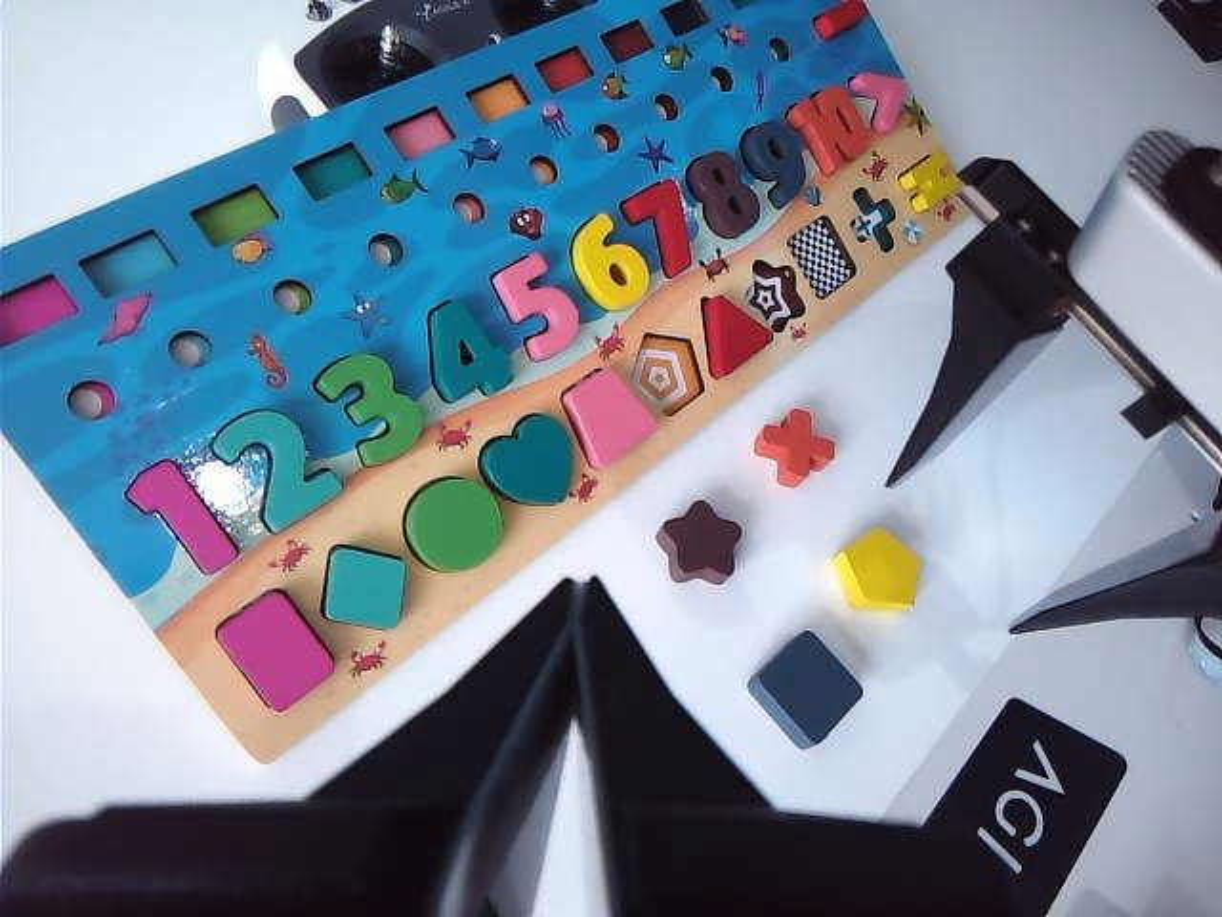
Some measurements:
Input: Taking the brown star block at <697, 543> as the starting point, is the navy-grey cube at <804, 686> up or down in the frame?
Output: down
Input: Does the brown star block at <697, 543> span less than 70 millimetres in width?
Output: yes
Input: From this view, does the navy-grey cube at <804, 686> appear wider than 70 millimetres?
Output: no
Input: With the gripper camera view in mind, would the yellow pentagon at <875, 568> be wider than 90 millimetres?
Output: no
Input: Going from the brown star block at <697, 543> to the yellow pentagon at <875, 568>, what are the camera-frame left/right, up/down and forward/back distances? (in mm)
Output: 77 millimetres right, 12 millimetres down, 20 millimetres forward
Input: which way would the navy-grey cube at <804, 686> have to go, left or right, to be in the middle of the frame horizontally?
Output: left
